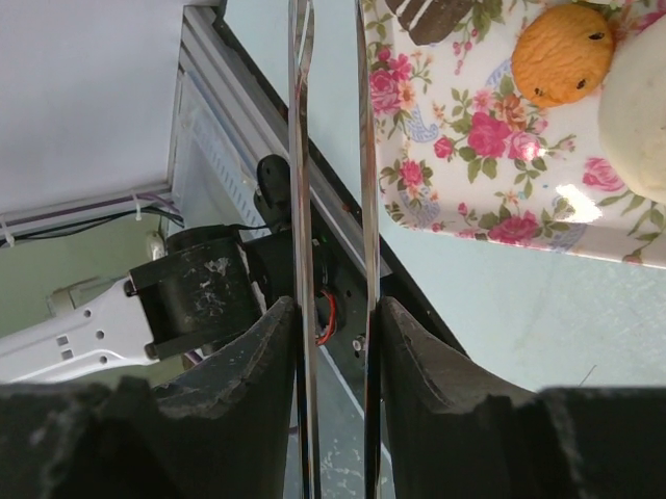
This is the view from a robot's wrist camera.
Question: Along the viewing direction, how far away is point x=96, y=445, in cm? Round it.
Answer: Approx. 4 cm

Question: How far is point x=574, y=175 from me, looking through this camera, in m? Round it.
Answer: Approx. 0.21 m

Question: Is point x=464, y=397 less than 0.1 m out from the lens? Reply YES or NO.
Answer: YES

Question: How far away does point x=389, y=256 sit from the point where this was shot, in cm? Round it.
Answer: Approx. 34 cm

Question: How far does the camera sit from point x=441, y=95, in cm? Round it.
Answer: Approx. 25 cm

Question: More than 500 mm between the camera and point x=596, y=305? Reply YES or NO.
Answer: NO

